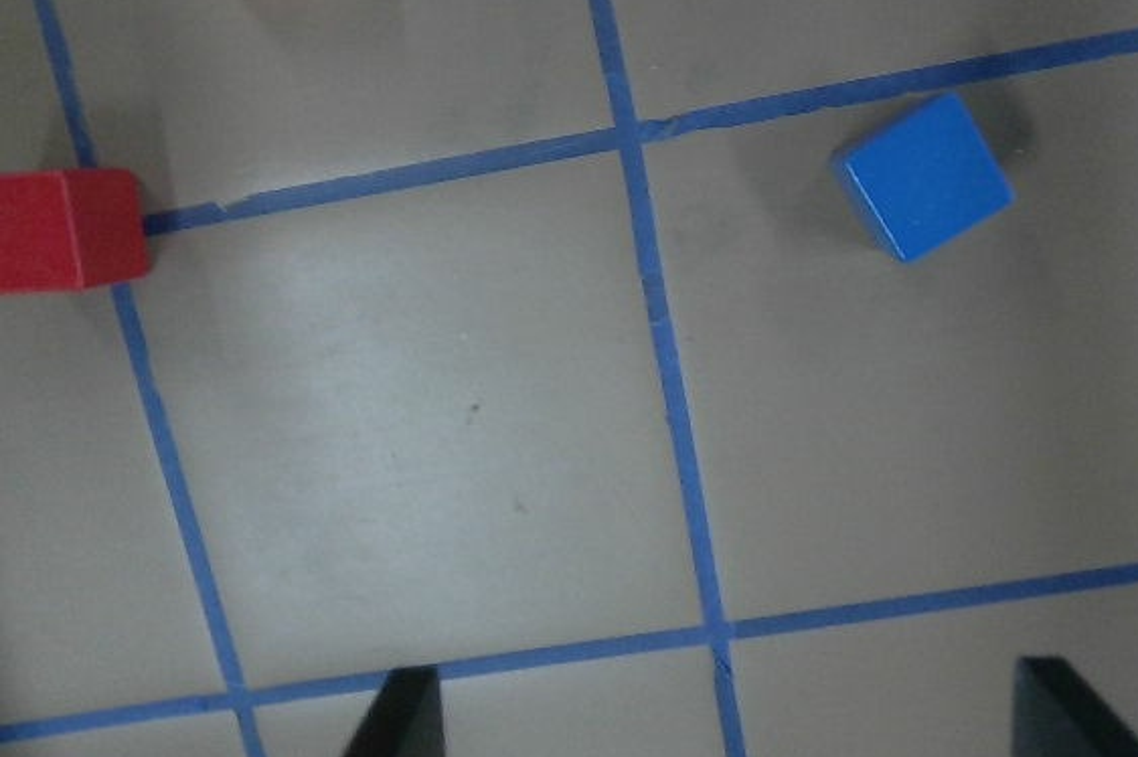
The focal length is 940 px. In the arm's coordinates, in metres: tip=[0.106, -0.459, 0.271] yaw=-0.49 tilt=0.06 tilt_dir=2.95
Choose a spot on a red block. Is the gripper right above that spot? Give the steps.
Red block: at (69, 221)
Spot straight below the gripper: (712, 392)
Offset right in the picture ≈ -0.260 m
Offset up in the picture ≈ 0.084 m
Picture right, in the arm's axes = (cos(yaw), sin(yaw)) = (cos(-0.49), sin(-0.49)) = (0.882, -0.471)
Picture up, in the arm's axes = (-sin(yaw), cos(yaw)) = (0.471, 0.882)
Move = offset right × picture right + offset up × picture up = -0.260 × (0.882, -0.471) + 0.084 × (0.471, 0.882) = (-0.190, 0.197) m
Target = tip + move = (0.106, -0.459) + (-0.190, 0.197) = (-0.084, -0.262) m
Length of the move = √((-0.190)² + 0.197²) = 0.274 m
Lined up (within 0.02 m)? 0.274 ≥ 0.02, so no
